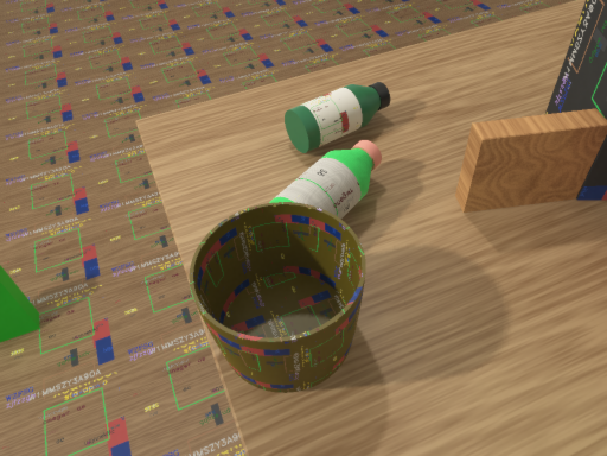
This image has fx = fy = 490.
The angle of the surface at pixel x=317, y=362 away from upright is 5°.
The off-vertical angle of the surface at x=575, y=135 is 0°.
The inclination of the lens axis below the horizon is 47°.
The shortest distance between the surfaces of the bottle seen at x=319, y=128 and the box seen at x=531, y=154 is 13 centimeters.
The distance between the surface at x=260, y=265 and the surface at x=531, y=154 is 25 centimeters.
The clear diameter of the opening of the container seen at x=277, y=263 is 11 centimeters.
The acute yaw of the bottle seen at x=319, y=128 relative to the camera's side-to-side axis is 33°.
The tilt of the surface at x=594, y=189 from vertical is 0°.
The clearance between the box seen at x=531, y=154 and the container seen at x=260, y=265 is 14 centimeters.
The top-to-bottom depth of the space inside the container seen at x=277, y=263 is 8 centimeters.
